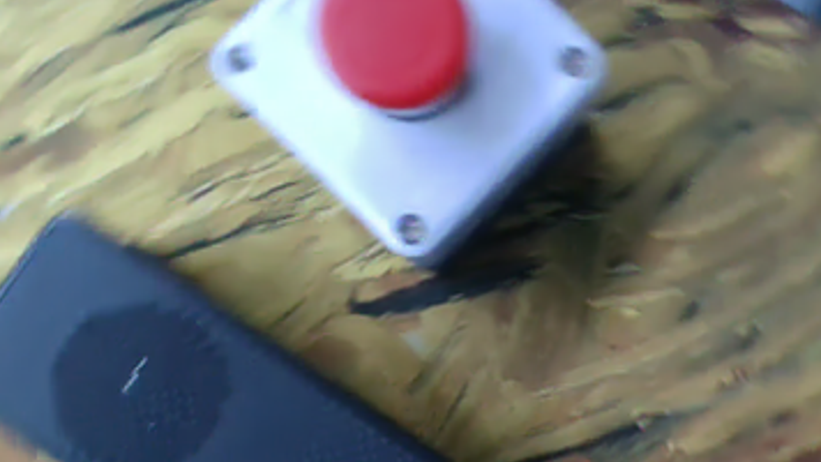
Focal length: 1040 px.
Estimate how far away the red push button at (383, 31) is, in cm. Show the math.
Real span: about 3.1 cm
Edges: (321, 31), (469, 31)
Span in the image = 469 - 321 = 148 px
Distance from the camera = focal length * real span / span in the image = 1040 * 3.1 / 148 = 21.8 cm
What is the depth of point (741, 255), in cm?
31.6
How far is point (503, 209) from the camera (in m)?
0.317
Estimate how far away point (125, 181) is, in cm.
31.8
